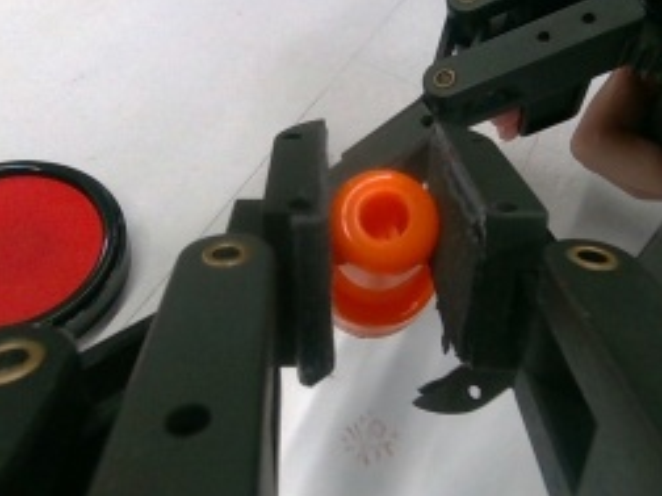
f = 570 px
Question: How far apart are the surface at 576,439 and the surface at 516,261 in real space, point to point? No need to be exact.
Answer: About 26 millimetres, straight-line.

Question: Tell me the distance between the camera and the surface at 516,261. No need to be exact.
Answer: The surface at 516,261 sits about 84 millimetres away.

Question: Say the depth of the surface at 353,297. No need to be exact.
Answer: I'd say 109 millimetres.

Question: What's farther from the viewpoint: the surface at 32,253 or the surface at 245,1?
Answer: The surface at 245,1 is further away.

